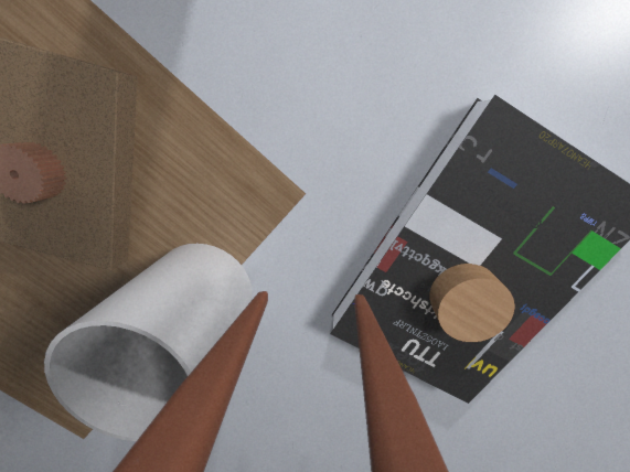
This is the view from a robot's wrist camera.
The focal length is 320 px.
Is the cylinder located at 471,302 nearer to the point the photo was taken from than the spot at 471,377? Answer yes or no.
Yes.
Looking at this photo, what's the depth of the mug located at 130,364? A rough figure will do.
9 in.
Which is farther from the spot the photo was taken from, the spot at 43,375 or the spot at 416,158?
The spot at 43,375.
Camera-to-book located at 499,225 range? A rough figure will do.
9 in.
